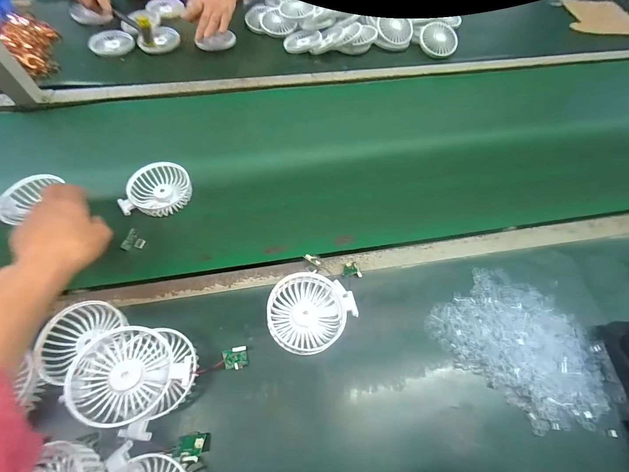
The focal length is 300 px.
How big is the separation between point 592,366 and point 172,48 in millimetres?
929

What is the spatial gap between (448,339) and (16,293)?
0.446 meters

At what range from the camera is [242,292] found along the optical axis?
402mm

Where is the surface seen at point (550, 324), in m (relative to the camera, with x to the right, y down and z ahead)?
(0.299, 0.113, 0.379)

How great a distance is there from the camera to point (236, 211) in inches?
23.07

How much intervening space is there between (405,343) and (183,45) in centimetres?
76.5

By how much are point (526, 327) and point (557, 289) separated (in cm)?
8.8

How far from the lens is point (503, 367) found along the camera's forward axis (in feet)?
1.183

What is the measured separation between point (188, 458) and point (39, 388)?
0.183m

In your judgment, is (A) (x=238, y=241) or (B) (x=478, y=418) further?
(A) (x=238, y=241)

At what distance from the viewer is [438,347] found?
14.74 inches

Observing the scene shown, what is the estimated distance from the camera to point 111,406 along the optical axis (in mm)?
297

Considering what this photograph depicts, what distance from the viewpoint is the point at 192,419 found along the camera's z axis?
0.331 m

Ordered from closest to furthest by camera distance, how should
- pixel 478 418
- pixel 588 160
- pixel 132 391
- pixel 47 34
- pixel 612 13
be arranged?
pixel 132 391 → pixel 478 418 → pixel 588 160 → pixel 47 34 → pixel 612 13

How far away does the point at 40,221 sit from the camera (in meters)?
0.308

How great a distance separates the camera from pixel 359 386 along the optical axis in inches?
13.98

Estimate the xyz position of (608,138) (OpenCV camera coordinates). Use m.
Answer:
(0.573, -0.191, 0.583)

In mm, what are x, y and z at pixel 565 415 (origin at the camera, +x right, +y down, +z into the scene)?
(286, 204, 342)

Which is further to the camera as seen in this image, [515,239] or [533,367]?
[515,239]

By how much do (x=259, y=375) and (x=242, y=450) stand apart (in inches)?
2.96

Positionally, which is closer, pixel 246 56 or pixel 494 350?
pixel 494 350

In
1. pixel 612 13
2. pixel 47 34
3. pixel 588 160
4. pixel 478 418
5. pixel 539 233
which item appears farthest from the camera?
pixel 612 13

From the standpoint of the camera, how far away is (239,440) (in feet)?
1.090
